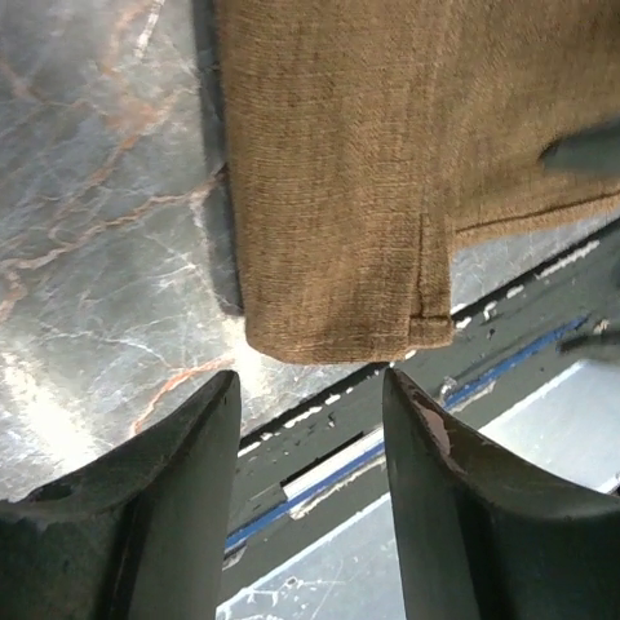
How far forward of the tool tip is the cloth at (401, 100), along the tool axis in cm? Tell me briefly.
Close to 5.0 cm.
Do we move right or left to line up with the cloth at (401, 100)? Tell me briefly.
Looks like right.
